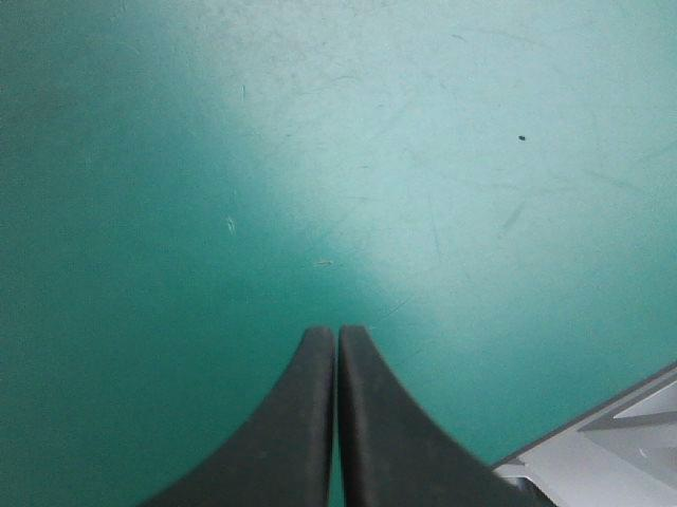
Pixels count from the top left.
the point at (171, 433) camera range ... 0.253 metres
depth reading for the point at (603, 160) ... 0.259 metres
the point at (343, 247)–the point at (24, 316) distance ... 0.159 metres
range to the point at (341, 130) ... 0.261 metres
